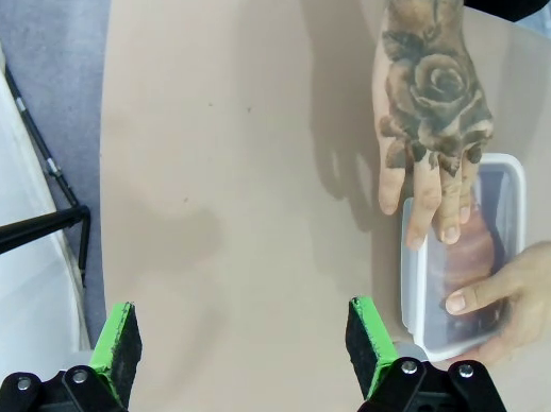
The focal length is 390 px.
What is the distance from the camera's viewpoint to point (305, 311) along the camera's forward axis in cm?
35.7

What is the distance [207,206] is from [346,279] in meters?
0.15

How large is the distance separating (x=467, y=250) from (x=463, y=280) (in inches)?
1.22

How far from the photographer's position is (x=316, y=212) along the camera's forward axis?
0.35 m

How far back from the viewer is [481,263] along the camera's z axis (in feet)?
1.14

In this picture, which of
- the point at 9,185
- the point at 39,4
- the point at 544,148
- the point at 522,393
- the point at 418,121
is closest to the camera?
the point at 418,121

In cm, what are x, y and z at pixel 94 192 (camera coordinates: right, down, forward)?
(-59.0, -4.4, 116.4)

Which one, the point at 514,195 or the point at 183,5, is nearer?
the point at 183,5

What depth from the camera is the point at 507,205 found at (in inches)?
14.09

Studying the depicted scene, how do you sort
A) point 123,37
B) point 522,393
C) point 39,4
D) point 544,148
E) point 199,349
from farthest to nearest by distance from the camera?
point 39,4 > point 522,393 > point 544,148 > point 199,349 > point 123,37

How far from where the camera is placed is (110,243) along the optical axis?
1.041 ft

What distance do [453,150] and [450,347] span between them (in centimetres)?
21.7

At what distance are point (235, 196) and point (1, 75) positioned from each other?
1.18 m

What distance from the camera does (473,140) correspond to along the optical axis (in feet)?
0.85

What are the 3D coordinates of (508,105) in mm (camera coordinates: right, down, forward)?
(274, -117, 385)

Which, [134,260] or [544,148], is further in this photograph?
[544,148]

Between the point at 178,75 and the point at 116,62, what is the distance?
2.29 inches

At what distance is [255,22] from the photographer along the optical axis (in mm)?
325

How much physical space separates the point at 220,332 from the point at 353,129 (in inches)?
8.92

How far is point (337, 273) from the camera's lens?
14.15 inches

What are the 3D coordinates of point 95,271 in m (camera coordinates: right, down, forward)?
(-0.571, 0.208, 1.123)

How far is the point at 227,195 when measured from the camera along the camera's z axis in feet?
1.09

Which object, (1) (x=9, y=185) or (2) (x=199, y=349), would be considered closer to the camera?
(2) (x=199, y=349)
